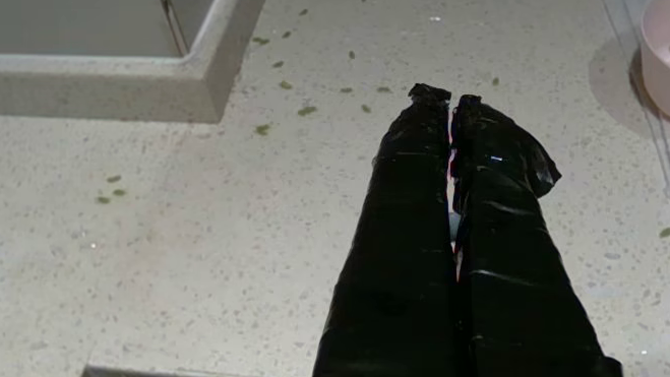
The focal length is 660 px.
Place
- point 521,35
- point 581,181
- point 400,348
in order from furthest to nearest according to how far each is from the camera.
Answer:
1. point 521,35
2. point 581,181
3. point 400,348

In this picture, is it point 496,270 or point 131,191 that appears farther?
point 131,191

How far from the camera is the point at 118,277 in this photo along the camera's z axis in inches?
14.98

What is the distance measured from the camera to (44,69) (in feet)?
1.456

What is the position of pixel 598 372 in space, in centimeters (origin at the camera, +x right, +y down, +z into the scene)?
(3.2, 2.2, 7.8)

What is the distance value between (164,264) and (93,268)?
0.041 meters

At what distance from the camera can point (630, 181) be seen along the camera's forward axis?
38.4cm

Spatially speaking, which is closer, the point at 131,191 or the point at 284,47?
the point at 131,191

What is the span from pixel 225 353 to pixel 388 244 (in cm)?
26.5

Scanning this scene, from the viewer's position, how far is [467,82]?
453 millimetres

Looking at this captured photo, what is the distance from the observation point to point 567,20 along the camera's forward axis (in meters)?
0.486

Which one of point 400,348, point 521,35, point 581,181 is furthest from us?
point 521,35

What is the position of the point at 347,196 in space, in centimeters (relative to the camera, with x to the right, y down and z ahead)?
(0.9, 0.5, 39.9)

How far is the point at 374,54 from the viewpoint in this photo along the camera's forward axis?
1.586ft

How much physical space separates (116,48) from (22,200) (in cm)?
11.2

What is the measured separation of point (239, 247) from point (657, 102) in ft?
0.901

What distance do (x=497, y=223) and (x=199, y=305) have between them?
28.6cm

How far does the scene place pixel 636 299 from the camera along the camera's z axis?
1.101ft

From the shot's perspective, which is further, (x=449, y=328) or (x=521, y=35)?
(x=521, y=35)

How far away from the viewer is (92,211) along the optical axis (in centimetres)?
41.4

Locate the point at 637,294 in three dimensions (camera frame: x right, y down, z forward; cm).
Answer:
(16.0, 5.6, 33.8)

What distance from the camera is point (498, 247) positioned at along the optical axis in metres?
0.096

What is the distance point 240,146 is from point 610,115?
0.794ft
